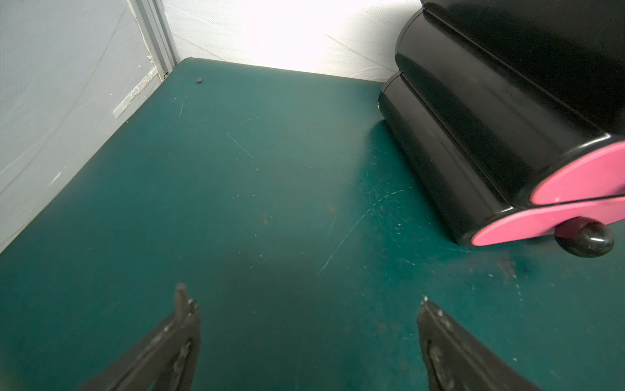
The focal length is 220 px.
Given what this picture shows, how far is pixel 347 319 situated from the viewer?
15.5 cm

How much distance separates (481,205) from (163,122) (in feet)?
1.098

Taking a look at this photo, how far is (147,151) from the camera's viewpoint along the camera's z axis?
0.232 meters

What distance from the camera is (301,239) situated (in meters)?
0.187

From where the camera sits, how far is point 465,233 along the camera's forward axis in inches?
6.94

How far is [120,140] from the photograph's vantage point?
242mm

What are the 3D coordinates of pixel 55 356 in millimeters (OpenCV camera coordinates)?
(-152, 89, 130)

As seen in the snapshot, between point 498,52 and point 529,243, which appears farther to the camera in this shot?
point 529,243

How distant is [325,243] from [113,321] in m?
0.152

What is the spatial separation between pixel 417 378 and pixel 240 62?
0.444 metres

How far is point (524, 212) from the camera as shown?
157 millimetres

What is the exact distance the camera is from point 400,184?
0.233 metres

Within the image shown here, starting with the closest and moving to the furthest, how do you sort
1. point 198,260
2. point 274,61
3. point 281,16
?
point 198,260 → point 281,16 → point 274,61

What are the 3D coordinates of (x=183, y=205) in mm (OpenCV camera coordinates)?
(-115, 9, 196)

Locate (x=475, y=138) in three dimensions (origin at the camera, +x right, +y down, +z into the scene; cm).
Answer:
(12.9, -4.3, 17.4)

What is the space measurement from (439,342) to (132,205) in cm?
23.7

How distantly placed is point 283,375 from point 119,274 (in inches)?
5.25

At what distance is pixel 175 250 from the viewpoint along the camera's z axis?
0.172 m

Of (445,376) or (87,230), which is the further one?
(87,230)

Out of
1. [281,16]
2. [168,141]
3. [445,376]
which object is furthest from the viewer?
[281,16]

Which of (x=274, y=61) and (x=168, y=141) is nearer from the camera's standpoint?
(x=168, y=141)

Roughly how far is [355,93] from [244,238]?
264 millimetres

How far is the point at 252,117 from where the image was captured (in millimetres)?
278
